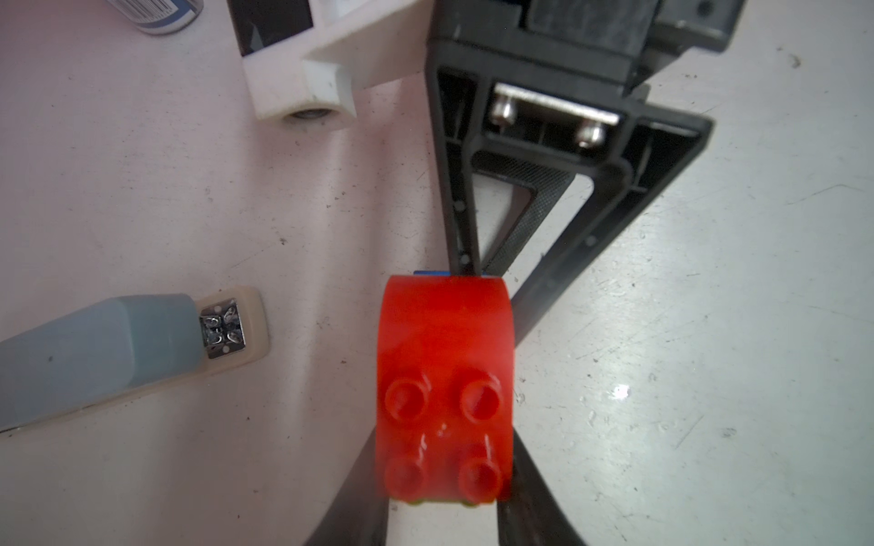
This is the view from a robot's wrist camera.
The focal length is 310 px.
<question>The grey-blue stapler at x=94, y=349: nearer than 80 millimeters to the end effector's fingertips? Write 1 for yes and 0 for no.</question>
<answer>0</answer>
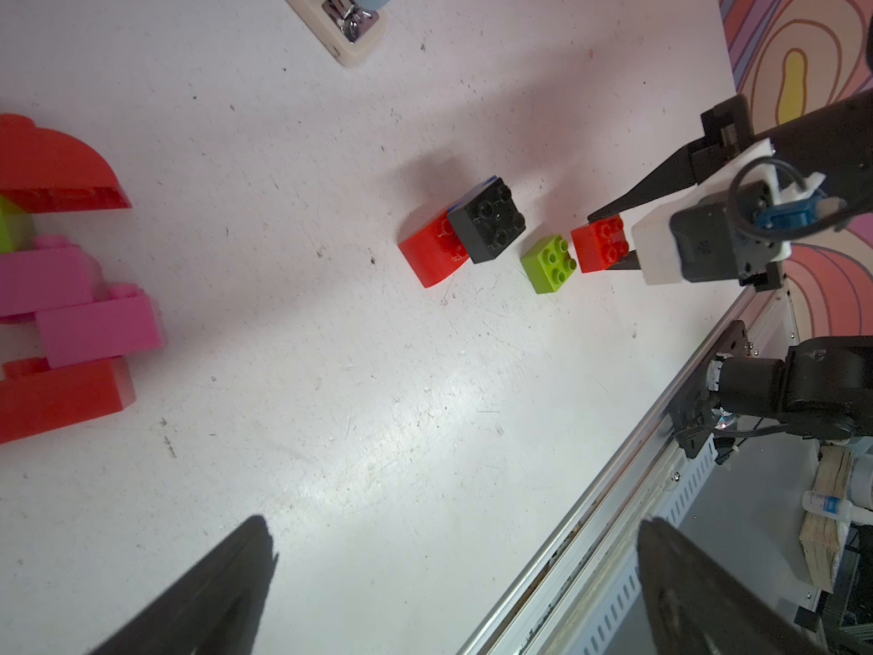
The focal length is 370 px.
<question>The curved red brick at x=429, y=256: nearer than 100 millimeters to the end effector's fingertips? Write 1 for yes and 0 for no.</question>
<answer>0</answer>
